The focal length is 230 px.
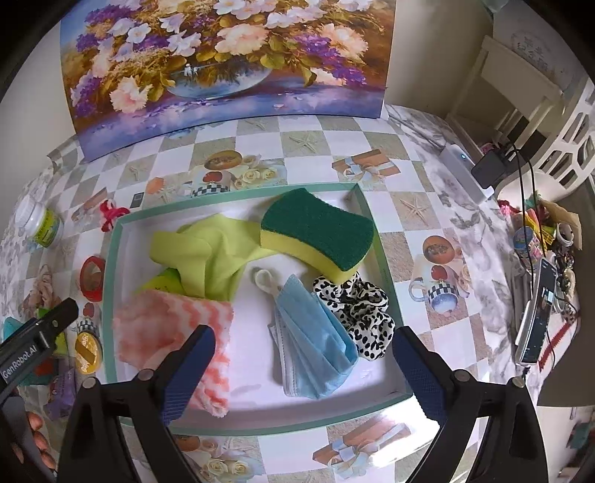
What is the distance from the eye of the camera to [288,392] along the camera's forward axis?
0.165 metres

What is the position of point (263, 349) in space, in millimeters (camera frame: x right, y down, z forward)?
(-35, 81, 198)

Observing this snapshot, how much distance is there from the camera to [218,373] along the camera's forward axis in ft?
0.572

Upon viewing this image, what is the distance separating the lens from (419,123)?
36.4 cm

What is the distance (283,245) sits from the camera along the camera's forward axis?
204 millimetres

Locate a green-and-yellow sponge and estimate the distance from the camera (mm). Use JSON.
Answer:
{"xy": [316, 230], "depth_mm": 196}

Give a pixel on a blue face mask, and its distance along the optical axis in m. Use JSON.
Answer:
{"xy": [316, 349], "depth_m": 0.153}

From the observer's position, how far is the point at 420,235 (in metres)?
0.259

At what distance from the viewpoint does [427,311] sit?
0.225 metres

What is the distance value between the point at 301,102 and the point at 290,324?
339 millimetres

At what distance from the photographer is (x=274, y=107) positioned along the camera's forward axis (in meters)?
0.311

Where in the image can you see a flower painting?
(223, 66)

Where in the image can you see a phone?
(539,327)

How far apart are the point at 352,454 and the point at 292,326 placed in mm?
155

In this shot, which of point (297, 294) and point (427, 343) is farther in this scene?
point (427, 343)

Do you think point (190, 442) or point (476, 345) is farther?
point (476, 345)

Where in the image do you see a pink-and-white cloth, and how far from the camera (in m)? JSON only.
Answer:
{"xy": [167, 327], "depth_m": 0.147}

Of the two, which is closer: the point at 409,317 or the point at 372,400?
the point at 372,400

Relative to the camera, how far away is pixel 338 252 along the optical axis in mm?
184

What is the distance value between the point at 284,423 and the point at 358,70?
48.6cm

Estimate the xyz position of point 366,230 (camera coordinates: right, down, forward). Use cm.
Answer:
(6.1, -2.9, 20.5)

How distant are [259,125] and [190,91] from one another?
13.4 centimetres

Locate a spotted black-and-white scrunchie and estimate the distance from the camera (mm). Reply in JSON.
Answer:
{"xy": [357, 308], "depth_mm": 191}
